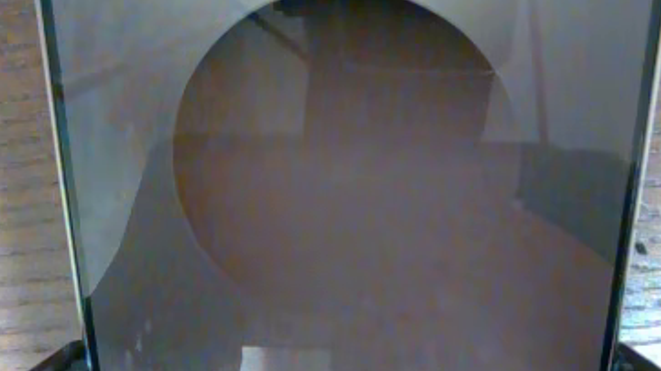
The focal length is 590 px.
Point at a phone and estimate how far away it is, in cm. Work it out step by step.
Location: (350, 15)
Edges: (61, 167), (641, 167)
Size in the image = 641 - 61 = 580 px
Physical size ≈ 8.0 cm
Distance = focal length × physical size / size in the image = 590 × 8.0 / 580 = 8.1 cm
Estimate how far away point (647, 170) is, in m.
0.086
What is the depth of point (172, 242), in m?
0.084
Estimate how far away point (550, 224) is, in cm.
8.3
